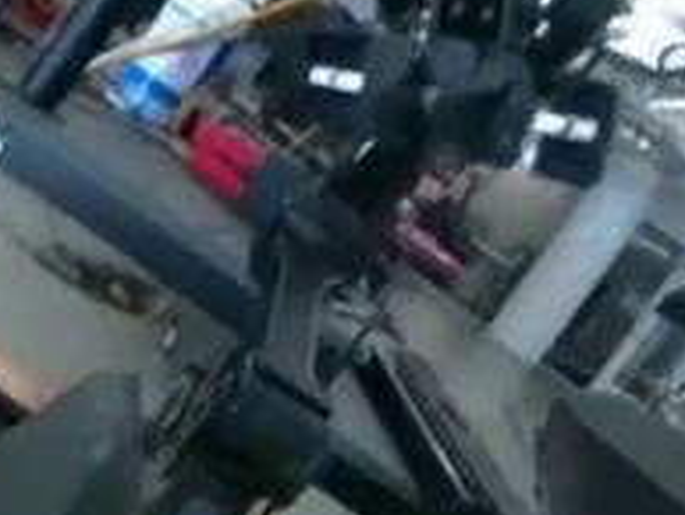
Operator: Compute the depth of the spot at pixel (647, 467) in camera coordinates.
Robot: around 8.8 centimetres
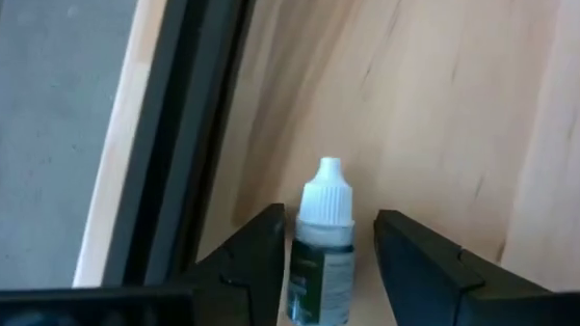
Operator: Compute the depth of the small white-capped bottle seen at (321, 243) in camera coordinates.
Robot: around 9.0 centimetres
